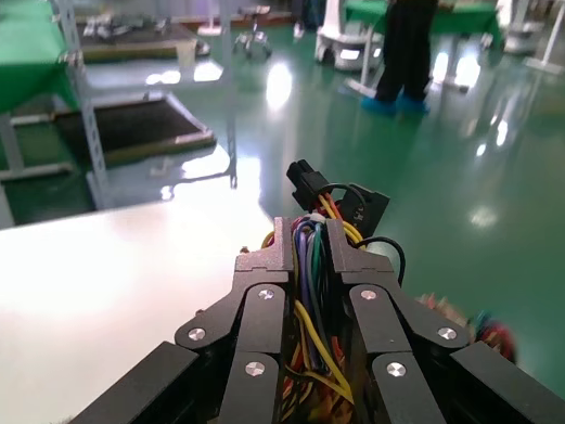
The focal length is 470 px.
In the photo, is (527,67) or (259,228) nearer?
(259,228)

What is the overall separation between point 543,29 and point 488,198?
4.085 metres

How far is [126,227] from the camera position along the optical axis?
0.960 m

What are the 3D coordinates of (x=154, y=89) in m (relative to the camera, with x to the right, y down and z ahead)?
(-0.442, -0.422, 1.640)

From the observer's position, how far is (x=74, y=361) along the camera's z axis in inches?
26.17

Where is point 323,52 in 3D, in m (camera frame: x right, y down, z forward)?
(0.403, -1.560, 4.689)

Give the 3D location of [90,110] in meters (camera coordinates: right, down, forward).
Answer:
(-0.603, -0.320, 1.487)

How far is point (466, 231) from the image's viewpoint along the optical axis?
7.225 ft

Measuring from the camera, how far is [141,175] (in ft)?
5.809

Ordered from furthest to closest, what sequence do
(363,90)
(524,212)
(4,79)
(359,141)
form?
(363,90) → (359,141) → (524,212) → (4,79)

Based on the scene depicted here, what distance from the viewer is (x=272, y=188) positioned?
2.514m

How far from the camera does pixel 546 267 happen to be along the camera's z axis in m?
1.978

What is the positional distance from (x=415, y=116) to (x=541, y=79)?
161.5 cm

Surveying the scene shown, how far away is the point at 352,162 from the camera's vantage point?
9.238 ft

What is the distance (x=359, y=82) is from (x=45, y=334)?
3.730 meters

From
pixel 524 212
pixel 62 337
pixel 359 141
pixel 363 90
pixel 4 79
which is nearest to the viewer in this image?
pixel 62 337

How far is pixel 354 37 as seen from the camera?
14.320 ft

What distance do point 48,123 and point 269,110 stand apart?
152.4 cm

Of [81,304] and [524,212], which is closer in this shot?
[81,304]

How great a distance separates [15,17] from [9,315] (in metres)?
1.297

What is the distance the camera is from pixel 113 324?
0.726 metres

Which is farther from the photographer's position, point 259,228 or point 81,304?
point 259,228

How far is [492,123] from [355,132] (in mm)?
1017
